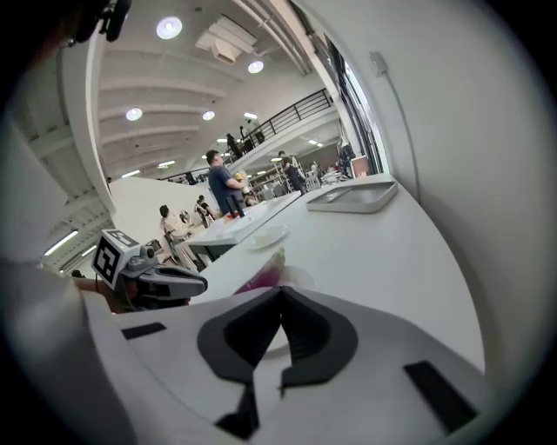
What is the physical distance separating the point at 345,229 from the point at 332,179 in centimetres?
417.6

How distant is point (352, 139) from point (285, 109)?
3043mm

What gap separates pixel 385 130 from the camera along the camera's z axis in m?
0.574

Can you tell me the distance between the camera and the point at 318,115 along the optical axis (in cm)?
407.0

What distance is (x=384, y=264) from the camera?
0.159 m

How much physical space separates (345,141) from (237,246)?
4801 mm

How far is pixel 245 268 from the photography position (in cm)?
31.3

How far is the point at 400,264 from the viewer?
143mm

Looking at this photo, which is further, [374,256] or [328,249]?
[328,249]

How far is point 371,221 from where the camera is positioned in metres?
0.278

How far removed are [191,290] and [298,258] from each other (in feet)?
0.664

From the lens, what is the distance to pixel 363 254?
199mm

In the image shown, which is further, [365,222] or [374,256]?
[365,222]

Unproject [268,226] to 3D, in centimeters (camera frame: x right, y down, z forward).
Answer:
(-5.2, 1.2, 56.1)

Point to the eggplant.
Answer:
(261, 276)

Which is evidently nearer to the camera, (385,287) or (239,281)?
(385,287)

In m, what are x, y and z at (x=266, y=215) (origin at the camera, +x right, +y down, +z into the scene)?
(-0.075, -0.046, 0.705)

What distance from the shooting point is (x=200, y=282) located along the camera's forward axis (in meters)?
0.176
